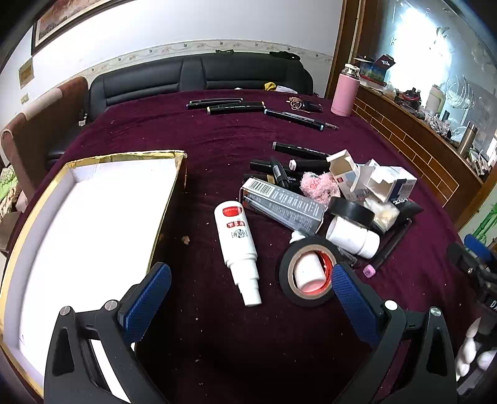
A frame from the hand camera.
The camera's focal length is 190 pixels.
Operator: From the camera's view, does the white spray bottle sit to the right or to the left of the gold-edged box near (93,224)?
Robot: right
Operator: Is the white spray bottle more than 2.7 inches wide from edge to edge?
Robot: no
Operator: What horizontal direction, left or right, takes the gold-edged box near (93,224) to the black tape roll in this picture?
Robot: right
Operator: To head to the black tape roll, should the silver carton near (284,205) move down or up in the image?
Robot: down
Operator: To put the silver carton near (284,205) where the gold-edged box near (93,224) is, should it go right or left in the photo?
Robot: left
